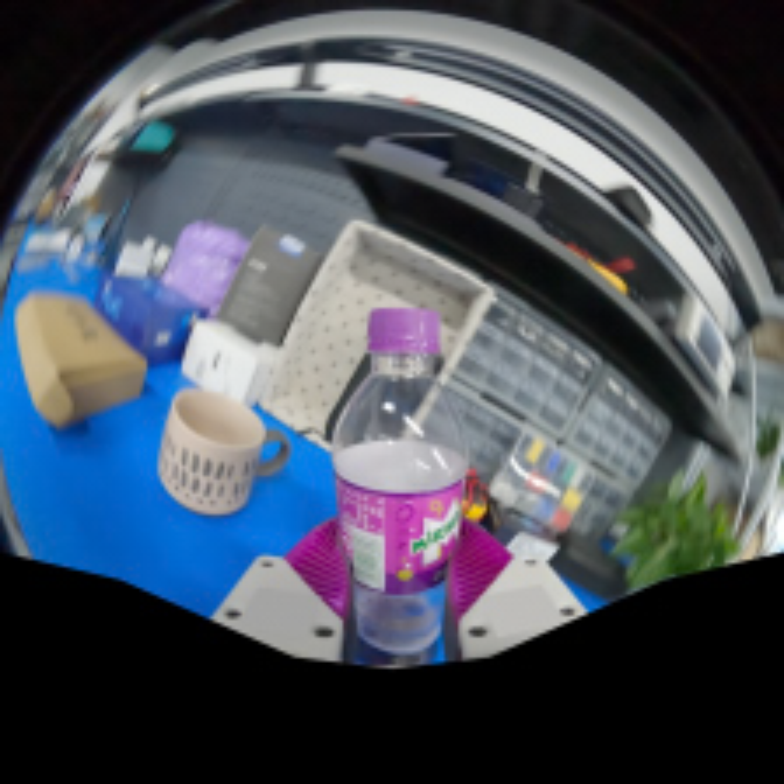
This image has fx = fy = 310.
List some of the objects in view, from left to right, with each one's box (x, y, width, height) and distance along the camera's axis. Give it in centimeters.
beige mug: [158, 388, 132, 126]; 20.2 cm
purple bag: [161, 220, 91, 95]; 47.5 cm
white box: [182, 318, 98, 88]; 42.1 cm
dark gray box: [217, 228, 105, 118]; 48.7 cm
white polka dot bin: [262, 220, 232, 228]; 50.5 cm
black shelf: [336, 147, 406, 311]; 45.8 cm
black shelf: [385, 130, 315, 174]; 50.8 cm
clear plastic drawer organizer: [458, 294, 140, 144]; 51.7 cm
clear plastic drawer organizer: [567, 368, 105, 122]; 50.4 cm

